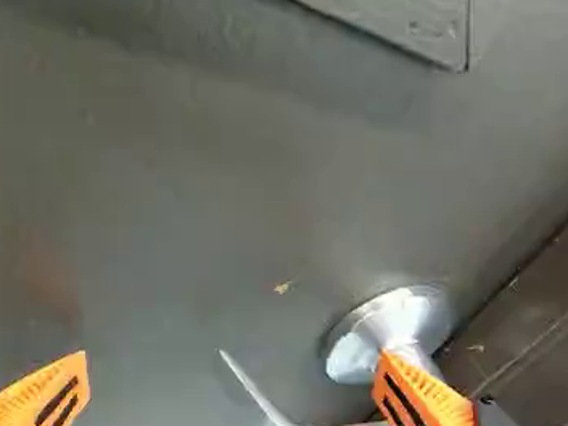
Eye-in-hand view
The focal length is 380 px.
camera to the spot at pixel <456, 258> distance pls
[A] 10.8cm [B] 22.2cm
[B]
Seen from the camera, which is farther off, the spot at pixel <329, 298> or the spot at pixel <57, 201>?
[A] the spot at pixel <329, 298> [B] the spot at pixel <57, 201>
[A]
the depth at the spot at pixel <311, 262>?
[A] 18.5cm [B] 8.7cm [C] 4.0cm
[A]
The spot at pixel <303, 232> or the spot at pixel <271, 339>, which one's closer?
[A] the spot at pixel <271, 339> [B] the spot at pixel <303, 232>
[B]
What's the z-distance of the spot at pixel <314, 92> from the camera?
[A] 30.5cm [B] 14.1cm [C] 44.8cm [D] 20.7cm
[B]
